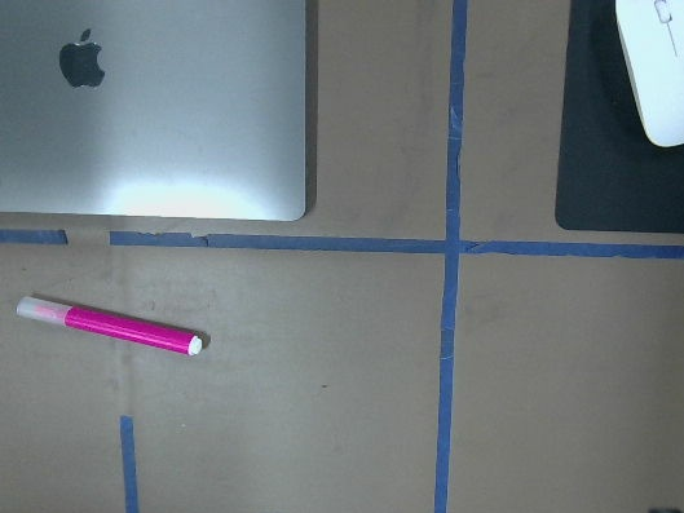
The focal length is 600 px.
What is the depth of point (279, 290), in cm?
44.6
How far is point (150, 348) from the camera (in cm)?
45.4
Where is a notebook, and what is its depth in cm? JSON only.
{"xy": [155, 129], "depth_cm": 41.6}
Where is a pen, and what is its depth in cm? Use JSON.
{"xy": [110, 324], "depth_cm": 43.9}
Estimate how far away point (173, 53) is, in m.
0.407
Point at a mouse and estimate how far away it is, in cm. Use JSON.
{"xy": [669, 71], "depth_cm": 39.6}
